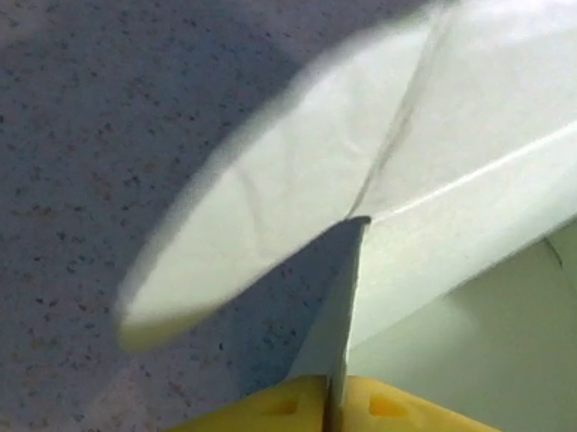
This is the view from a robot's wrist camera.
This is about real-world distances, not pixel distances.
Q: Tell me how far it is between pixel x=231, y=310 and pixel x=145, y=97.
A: 3.7 inches.
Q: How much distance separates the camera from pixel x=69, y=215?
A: 8.4 inches.
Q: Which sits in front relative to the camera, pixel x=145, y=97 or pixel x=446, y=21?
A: Pixel x=446, y=21.
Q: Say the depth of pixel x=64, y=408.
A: 7.5 inches.
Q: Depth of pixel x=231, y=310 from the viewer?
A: 8.5 inches.
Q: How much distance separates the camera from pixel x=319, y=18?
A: 11.0 inches.
